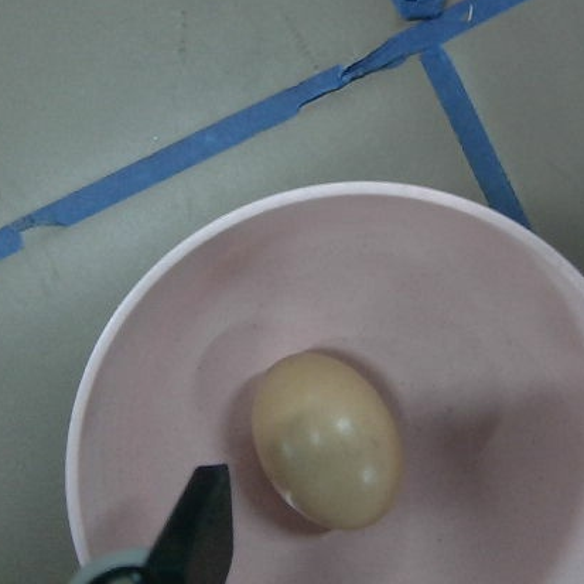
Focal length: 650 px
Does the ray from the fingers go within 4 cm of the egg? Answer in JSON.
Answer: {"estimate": true}
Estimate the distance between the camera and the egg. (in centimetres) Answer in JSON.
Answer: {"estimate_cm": 19.2}
